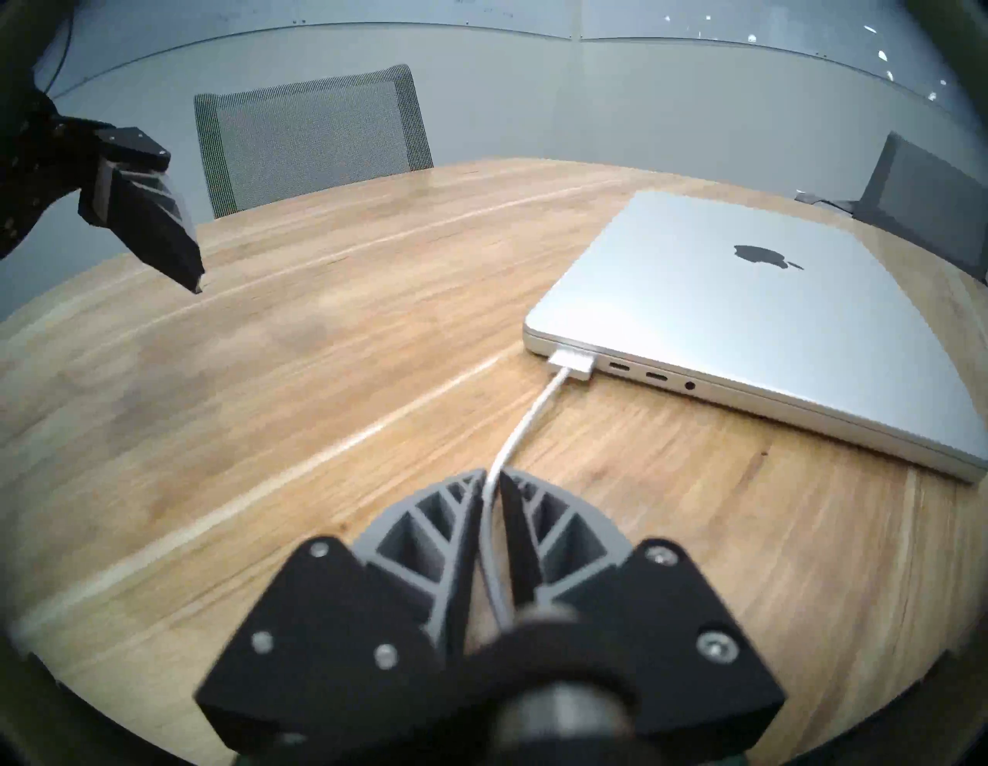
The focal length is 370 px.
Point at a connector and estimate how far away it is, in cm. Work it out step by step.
Position in the image: (577, 360)
Edges: (550, 356), (593, 368)
Apparent size = √((593 - 550)² + (368 - 356)²) = 45 px
Actual size ≈ 1.8 cm
Distance from the camera = focal length × actual size / apparent size = 370 × 1.8 / 45 = 14.8 cm
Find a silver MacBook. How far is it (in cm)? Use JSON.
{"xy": [763, 312], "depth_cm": 16.9}
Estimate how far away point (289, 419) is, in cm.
14.5
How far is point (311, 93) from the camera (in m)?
0.657
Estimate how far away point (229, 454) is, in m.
0.131
